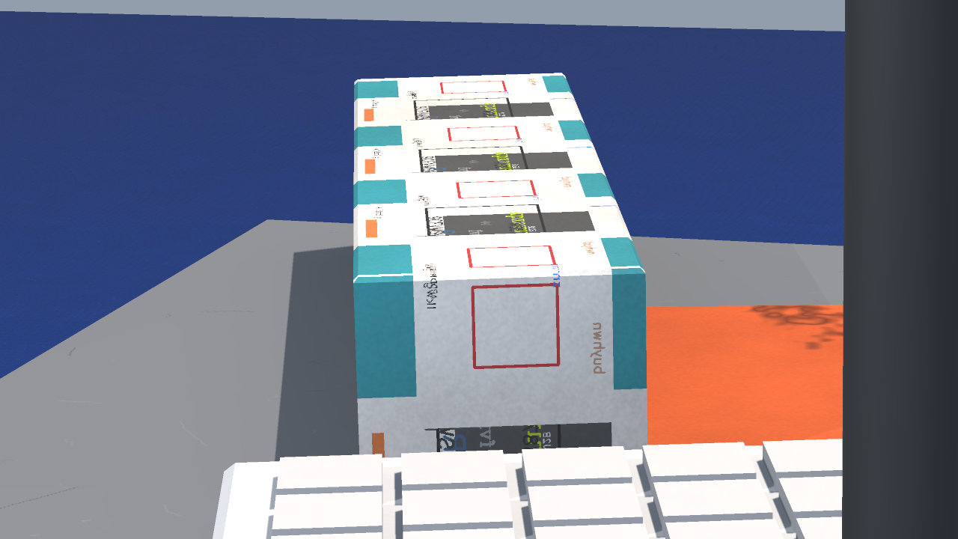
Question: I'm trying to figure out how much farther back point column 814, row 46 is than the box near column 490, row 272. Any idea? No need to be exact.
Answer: Roughly 168 inches.

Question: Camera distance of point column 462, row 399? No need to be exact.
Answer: About 19 inches.

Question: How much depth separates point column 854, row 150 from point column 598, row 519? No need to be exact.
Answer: The gap is 6 inches.

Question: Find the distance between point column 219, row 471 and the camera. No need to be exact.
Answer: 20 inches from the camera.

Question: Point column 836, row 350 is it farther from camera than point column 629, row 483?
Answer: Yep

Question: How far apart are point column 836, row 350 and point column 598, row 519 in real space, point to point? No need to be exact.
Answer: Roughly 6 inches.

